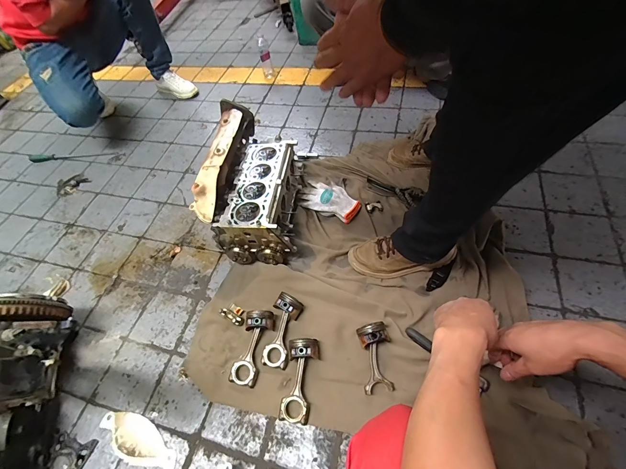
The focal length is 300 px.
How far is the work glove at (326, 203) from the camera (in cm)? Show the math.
Opposite edges: (301, 189), (359, 210)
True size ≈ 20.8 cm
Size in the image = sqrt((359 - 301)^2 + (210 - 189)^2) = 62 px
Depth = focal length * true size / size in the image = 300 * 20.8 / 62 = 100.6 cm
